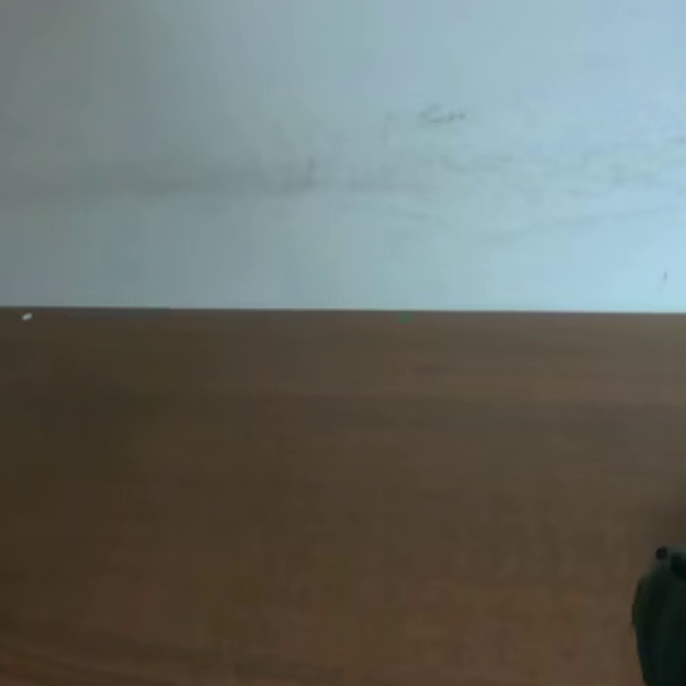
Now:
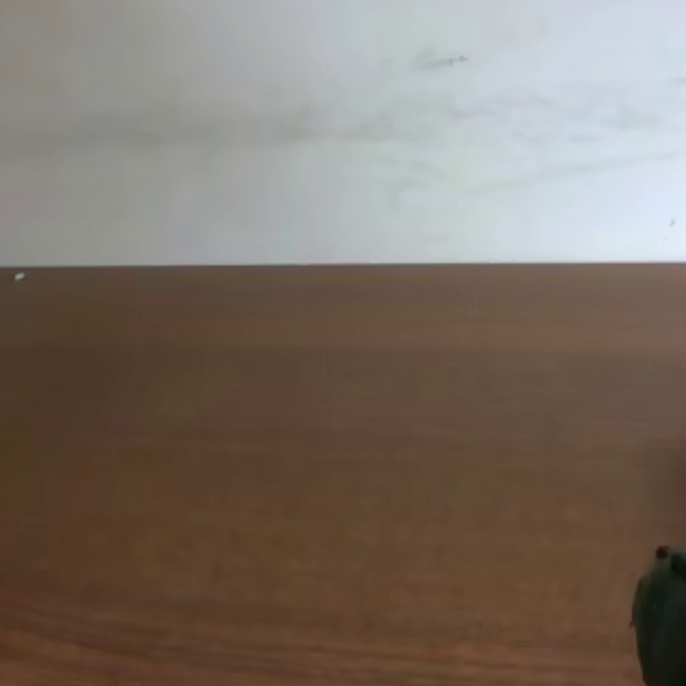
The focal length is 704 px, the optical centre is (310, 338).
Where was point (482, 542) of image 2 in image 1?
[481, 597]
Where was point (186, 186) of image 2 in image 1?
[193, 232]
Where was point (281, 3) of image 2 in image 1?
[288, 60]
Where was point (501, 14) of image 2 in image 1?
[500, 75]
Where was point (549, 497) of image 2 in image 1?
[546, 552]
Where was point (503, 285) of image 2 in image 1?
[502, 334]
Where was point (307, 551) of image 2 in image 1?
[310, 603]
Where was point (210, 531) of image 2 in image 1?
[215, 582]
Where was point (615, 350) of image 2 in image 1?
[611, 402]
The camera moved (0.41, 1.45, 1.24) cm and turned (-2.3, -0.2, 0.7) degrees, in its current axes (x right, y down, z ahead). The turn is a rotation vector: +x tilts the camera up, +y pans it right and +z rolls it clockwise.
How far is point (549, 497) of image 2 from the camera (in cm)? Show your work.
In image 1: (546, 552)
Lens distortion: small
Corrected for the turn = (546, 552) rotated by (2.3, 0.2, -0.7) degrees = (548, 519)
Parallax in y = 519 - 497 = 22 px
Pixels from centre = 519 - 338 = 181 px
Depth = (focal length × move down - pixels from centre × move ahead) / parallax = (704 × 1.45 - 181 × 1.24) / 22 = (1020.8 - 224.44) / 22 = 796.36 / 22 = 36.2 cm
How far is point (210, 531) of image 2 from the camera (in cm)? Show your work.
In image 1: (215, 582)
Lens distortion: small
Corrected for the turn = (215, 582) rotated by (2.3, 0.2, -0.7) degrees = (221, 552)
Parallax in y = 552 - 531 = 21 px
Pixels from centre = 552 - 338 = 214 px
Depth = (focal length × move down - pixels from centre × move ahead) / parallax = (704 × 1.45 - 214 × 1.24) / 21 = (1020.8 - 265.36) / 21 = 755.44 / 21 = 36.0 cm
